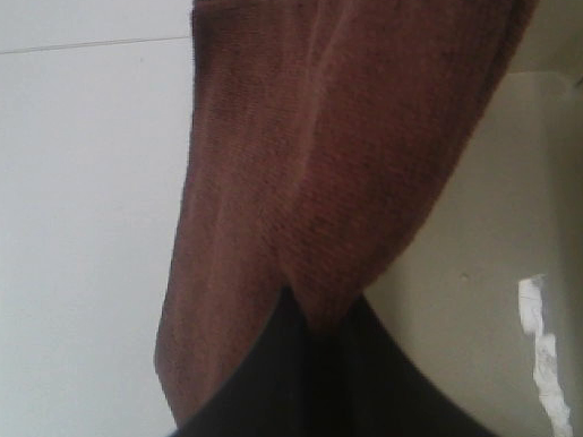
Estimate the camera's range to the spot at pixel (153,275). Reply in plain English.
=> It's about 464 millimetres away.
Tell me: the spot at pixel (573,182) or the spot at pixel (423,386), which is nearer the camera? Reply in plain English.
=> Should be the spot at pixel (423,386).
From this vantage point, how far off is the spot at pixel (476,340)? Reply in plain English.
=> Looks like 410 millimetres.
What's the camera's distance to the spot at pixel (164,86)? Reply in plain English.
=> 492 millimetres, roughly.
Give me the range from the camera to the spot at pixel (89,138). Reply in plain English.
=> Roughly 493 millimetres.
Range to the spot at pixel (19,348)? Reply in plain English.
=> About 470 millimetres.
